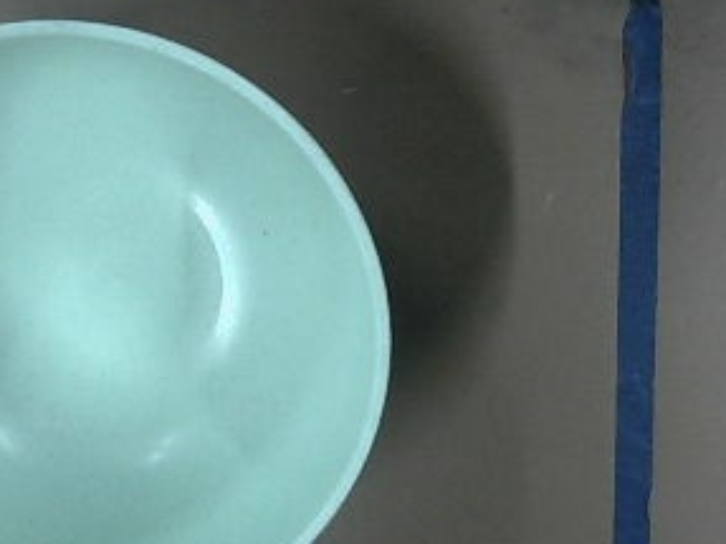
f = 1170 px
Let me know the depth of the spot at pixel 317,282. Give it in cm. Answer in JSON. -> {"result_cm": 26.9}
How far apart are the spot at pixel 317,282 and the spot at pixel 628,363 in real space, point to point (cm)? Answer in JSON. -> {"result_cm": 9.1}
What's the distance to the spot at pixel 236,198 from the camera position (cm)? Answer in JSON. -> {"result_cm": 28.1}
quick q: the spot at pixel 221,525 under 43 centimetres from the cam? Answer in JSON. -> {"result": true}
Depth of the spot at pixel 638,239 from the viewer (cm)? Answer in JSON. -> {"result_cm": 29.9}
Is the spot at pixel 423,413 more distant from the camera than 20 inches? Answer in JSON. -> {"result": false}
